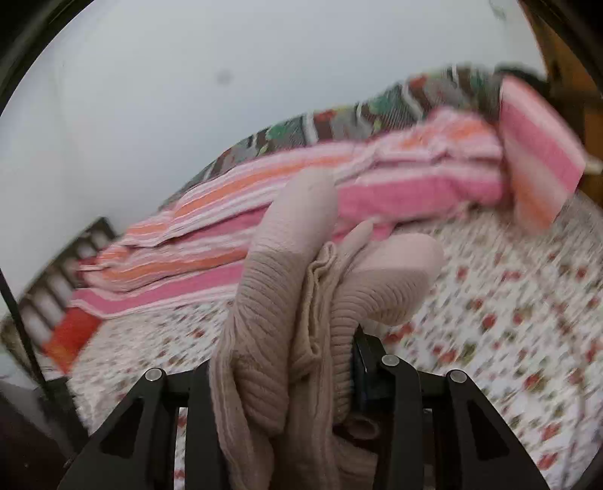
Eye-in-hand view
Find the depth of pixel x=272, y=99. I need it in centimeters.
Around 60.0 cm.
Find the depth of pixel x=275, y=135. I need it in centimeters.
Around 53.4 cm.
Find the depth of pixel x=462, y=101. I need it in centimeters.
Around 33.4 cm.
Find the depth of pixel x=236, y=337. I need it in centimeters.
Around 7.5 cm.
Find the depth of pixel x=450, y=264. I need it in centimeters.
Around 33.0 cm.
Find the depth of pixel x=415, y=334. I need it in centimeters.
Around 25.6 cm.
